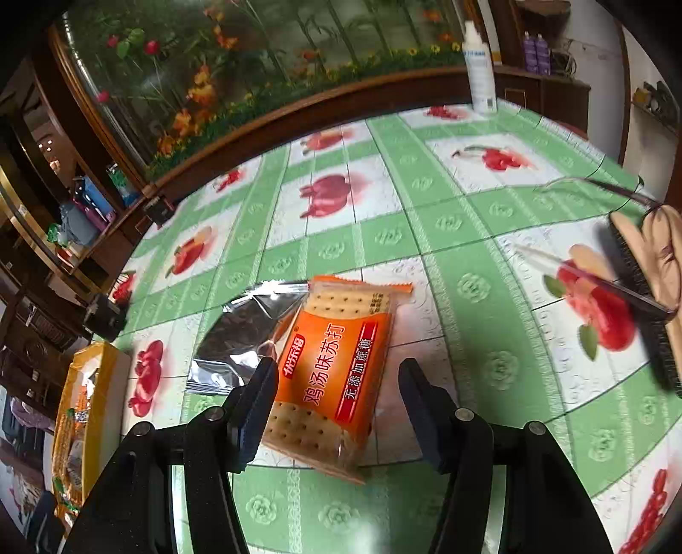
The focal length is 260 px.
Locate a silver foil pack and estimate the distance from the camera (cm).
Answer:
(242, 332), 17.2 cm

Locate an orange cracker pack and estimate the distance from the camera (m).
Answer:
(337,362), 0.136 m

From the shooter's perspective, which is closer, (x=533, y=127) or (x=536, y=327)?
(x=536, y=327)

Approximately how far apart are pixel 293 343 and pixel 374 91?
1.12 meters

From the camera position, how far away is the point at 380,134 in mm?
349

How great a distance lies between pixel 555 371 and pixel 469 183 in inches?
7.58

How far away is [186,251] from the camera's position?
0.33 meters

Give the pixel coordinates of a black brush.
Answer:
(660, 347)

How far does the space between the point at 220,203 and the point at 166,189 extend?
1.06 meters

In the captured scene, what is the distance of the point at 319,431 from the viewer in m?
0.12

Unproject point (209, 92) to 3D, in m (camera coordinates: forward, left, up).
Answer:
(0.788, 0.558, 0.882)

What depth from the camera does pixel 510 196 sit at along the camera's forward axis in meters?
0.19

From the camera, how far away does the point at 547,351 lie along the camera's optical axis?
11.5 centimetres

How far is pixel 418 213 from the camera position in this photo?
217 millimetres

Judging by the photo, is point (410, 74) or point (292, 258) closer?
point (292, 258)

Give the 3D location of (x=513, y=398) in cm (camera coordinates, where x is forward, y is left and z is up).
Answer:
(11.1, -9.6, -5.7)

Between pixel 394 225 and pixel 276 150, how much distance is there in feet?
1.19

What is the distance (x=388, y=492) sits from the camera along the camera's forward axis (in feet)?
0.35

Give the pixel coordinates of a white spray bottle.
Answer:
(480, 68)

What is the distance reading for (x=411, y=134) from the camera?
321 mm

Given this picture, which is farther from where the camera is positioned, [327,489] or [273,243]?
[273,243]
